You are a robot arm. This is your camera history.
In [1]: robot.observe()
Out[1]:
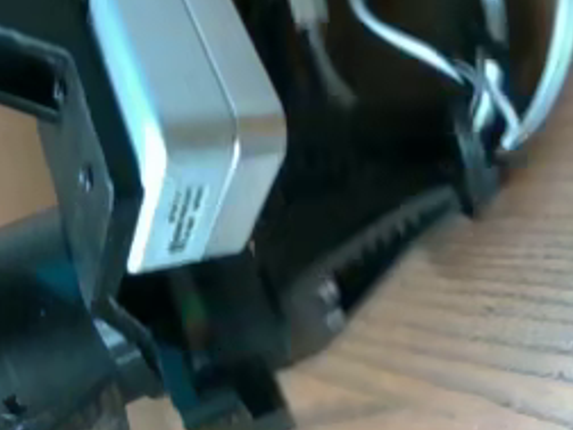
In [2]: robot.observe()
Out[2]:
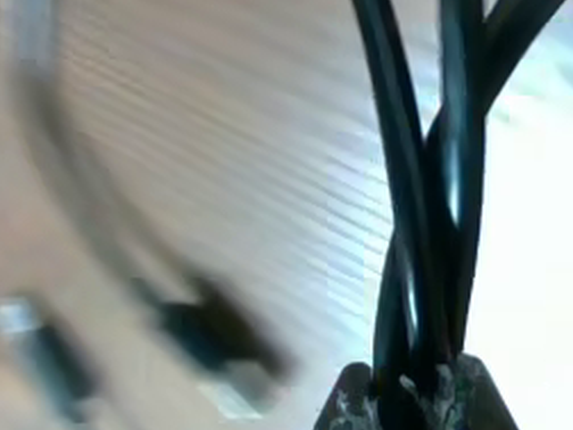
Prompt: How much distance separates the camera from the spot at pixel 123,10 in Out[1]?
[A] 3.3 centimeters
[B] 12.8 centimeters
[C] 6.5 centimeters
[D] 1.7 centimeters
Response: B

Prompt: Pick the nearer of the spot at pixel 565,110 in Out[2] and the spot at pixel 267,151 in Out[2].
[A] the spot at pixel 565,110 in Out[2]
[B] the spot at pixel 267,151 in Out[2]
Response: A

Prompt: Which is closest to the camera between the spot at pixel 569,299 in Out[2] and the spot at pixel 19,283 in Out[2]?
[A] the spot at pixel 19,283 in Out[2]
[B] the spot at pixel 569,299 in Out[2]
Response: B

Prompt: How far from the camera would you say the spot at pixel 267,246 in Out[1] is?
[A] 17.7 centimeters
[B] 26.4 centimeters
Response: A

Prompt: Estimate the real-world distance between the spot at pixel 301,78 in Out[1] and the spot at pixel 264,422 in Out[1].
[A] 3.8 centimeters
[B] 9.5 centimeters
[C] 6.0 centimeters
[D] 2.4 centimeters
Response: B

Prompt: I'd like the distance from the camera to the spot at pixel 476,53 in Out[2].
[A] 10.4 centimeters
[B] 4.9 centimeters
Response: A

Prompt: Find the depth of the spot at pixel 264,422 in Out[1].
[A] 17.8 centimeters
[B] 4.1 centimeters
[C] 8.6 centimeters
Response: A

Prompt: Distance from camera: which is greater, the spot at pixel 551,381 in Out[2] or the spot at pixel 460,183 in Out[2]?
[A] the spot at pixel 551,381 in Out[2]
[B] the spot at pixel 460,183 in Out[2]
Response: A

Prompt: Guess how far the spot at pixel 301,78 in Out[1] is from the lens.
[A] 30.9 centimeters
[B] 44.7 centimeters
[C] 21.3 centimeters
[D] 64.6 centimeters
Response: C

